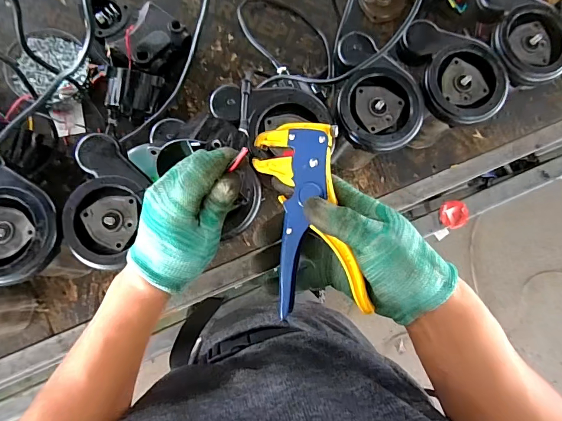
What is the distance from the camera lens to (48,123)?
0.59 meters

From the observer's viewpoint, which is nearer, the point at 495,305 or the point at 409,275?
the point at 409,275

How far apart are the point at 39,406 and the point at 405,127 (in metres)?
0.49

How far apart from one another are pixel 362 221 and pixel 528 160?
28.35 inches

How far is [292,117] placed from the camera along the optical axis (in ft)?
1.64

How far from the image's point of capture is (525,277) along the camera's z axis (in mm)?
1470

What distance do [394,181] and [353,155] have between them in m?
0.10

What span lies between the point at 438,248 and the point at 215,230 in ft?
4.29

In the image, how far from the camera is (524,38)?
1.769 feet

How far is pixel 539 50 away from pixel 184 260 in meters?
0.57

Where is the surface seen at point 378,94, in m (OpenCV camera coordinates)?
(0.133, -0.158, 0.513)

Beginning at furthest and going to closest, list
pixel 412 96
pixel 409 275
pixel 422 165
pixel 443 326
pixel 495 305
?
pixel 495 305, pixel 422 165, pixel 412 96, pixel 443 326, pixel 409 275

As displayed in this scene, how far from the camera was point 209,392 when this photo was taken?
34.0 centimetres

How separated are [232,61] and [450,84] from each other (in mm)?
376

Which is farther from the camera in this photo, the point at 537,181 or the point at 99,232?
the point at 537,181

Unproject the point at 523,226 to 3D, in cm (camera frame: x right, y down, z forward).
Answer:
(93.1, 6.0, 143.3)

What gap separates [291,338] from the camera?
43.3 cm

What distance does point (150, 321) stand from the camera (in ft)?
1.13

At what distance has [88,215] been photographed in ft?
1.55

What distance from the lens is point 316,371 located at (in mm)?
344

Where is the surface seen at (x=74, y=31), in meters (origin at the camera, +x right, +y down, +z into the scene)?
(-0.371, -0.322, 0.684)

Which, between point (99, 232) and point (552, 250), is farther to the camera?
point (552, 250)

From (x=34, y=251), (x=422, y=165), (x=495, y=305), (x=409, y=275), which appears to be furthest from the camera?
(x=495, y=305)
